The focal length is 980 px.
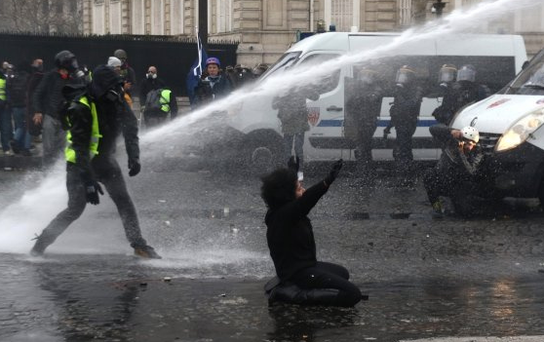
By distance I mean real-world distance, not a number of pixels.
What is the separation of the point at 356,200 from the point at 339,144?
2.77 meters

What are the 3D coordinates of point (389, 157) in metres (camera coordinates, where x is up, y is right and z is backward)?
(0.22, 1.86, -15.55)

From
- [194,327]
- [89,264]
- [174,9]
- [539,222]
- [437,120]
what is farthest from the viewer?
[174,9]

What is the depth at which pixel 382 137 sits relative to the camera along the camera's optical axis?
1537 centimetres

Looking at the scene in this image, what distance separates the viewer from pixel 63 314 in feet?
21.2

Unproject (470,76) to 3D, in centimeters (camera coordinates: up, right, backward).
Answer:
(141, 296, -1466)

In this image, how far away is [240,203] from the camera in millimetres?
12266

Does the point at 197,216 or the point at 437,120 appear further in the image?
the point at 437,120

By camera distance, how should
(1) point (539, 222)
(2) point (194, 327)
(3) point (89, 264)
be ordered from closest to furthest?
(2) point (194, 327)
(3) point (89, 264)
(1) point (539, 222)

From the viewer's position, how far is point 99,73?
26.2 ft

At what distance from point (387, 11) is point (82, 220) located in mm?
29673

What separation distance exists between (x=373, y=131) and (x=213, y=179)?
103 inches

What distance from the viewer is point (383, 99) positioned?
15296 millimetres

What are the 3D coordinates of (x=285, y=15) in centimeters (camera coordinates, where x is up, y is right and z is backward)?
(602, 51, -3790)

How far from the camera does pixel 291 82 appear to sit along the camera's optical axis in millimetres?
15499

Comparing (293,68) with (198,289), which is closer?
(198,289)

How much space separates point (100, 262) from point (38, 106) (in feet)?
14.3

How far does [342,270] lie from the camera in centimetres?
692

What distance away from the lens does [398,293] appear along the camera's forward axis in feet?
23.6

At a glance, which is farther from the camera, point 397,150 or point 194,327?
point 397,150

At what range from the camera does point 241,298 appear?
275 inches

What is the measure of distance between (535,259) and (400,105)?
261 inches

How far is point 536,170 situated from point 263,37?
27.5 meters
